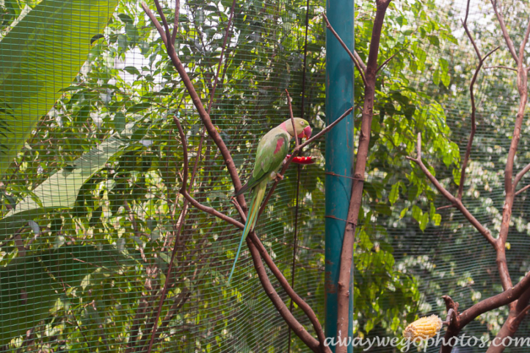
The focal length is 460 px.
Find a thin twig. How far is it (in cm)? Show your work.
Location: (289, 289)
Edge pixels: (251, 233), (323, 351)
Span in pixels = √((323 − 251)² + (351 − 233)²) = 138 px
Actual span ≈ 40.6 cm
Distance = focal length × actual span / span in pixels = 460 × 40.6 / 138 = 135.3 cm
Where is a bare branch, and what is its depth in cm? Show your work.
Location: (185, 184)
Edge pixels: (173, 118), (239, 228)
Span in pixels = √((239 − 173)² + (228 − 118)²) = 128 px
Actual span ≈ 37.2 cm
Distance = focal length × actual span / span in pixels = 460 × 37.2 / 128 = 133.7 cm
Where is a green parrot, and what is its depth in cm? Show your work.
Location: (268, 168)
Edge pixels: (228, 282), (290, 119)
Span in pixels = √((290 − 228)² + (282 − 119)²) = 174 px
Actual span ≈ 59.3 cm
Distance = focal length × actual span / span in pixels = 460 × 59.3 / 174 = 156.8 cm
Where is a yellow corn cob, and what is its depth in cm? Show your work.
Location: (423, 328)
Edge pixels: (403, 336), (441, 321)
Span in pixels = √((441 − 403)² + (336 − 321)²) = 41 px
Actual span ≈ 10.8 cm
Distance = focal length × actual span / span in pixels = 460 × 10.8 / 41 = 121.2 cm
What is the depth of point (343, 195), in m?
1.845
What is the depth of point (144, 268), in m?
2.060
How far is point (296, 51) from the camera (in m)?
2.155
